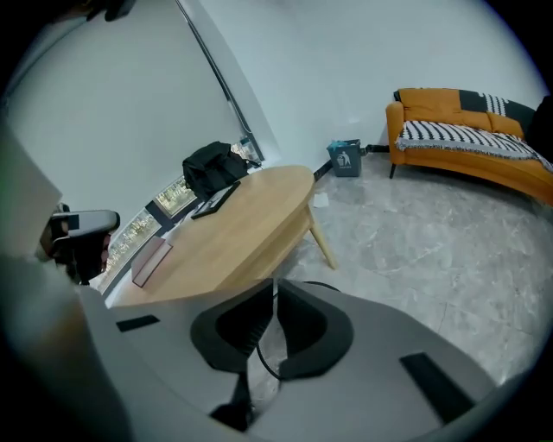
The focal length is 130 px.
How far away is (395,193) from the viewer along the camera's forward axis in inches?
26.59

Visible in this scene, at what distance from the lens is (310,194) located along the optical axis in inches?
10.10

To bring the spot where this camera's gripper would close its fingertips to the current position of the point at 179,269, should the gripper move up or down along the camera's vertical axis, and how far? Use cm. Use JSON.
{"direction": "down", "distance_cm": 6.0}

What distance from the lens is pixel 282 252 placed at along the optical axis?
0.306 meters

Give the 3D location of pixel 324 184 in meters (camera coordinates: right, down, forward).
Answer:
(0.423, -0.316, 1.121)

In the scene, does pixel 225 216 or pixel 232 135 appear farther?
pixel 232 135

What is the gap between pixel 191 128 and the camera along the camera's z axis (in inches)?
26.88

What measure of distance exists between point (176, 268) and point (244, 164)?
0.673 m

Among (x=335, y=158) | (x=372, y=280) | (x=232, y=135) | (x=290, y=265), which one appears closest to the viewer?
(x=372, y=280)

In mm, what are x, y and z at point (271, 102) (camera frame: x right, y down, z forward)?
(-40, -805, 721)

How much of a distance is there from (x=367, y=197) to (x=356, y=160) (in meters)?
0.354

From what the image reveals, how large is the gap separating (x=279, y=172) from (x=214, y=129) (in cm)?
77.8

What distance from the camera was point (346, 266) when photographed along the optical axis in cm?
52.5

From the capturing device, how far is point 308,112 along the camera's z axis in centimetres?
92.6

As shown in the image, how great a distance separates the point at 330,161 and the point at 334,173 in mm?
177

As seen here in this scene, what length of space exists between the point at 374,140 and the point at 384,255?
1.341 meters

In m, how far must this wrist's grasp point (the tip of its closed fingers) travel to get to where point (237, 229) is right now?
0.175

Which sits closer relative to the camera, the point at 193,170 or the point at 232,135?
the point at 193,170

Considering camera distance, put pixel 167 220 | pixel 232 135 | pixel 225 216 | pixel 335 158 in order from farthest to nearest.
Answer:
pixel 335 158 → pixel 232 135 → pixel 167 220 → pixel 225 216

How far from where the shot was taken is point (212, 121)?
758 mm

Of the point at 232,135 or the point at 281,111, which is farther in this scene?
the point at 232,135

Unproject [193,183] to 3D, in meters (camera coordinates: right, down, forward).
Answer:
(-0.506, -0.215, 0.692)

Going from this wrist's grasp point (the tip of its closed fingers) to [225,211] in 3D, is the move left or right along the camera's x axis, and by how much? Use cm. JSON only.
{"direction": "left", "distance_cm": 13.9}

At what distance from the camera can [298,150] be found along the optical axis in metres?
0.967

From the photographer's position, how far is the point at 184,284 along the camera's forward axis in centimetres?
20.1

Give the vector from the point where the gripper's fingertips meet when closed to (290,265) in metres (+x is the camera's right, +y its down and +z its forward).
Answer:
(0.076, 0.188, 0.552)

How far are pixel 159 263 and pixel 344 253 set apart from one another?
73.5cm
